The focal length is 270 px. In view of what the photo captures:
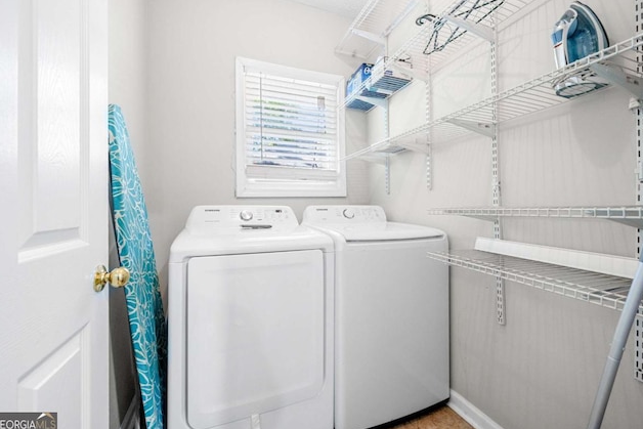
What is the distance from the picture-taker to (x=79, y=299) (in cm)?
60

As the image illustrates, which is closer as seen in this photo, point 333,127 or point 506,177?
point 506,177

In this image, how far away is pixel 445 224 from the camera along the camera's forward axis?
1.62 metres

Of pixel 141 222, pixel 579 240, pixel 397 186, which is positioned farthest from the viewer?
pixel 397 186

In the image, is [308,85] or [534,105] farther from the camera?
[308,85]

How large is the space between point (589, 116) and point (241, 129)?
192 centimetres

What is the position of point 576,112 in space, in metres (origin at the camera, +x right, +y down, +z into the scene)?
(0.96, -0.39, 1.02)

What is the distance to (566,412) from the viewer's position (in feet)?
3.46

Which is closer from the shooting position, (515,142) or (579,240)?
(579,240)

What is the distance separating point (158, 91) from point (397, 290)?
1992 millimetres

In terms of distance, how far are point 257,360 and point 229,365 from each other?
0.39 feet

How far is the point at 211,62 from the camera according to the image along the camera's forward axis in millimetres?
1946

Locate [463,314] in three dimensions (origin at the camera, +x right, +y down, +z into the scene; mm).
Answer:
(798, 566, 1509)

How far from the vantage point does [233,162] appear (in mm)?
2013

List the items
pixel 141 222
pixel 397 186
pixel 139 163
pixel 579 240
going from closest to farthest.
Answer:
1. pixel 579 240
2. pixel 141 222
3. pixel 139 163
4. pixel 397 186

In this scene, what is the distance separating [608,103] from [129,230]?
1.77m

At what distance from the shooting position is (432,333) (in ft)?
4.94

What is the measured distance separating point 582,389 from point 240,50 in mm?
2680

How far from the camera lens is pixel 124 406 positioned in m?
1.26

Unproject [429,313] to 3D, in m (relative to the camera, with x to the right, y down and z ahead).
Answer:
(0.60, 0.56, 1.50)

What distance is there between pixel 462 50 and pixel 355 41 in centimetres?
113

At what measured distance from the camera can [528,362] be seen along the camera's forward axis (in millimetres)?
1186

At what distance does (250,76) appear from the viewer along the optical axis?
2076 mm
